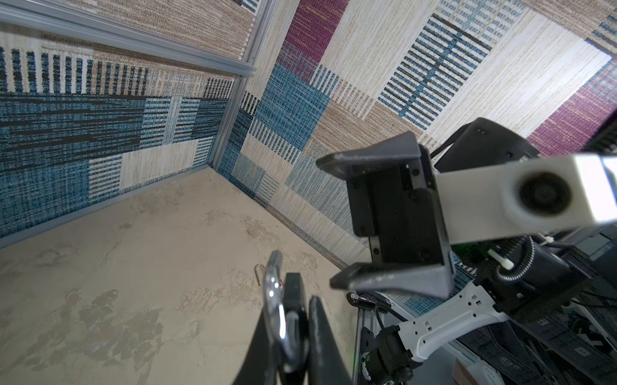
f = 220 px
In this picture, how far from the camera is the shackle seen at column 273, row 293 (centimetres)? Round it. 8 cm
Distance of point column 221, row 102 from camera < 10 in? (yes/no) No
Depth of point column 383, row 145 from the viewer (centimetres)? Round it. 15 cm
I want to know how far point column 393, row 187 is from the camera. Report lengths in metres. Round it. 0.18 m
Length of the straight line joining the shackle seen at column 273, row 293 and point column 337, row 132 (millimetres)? 666 mm
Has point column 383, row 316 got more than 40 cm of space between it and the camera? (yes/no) Yes
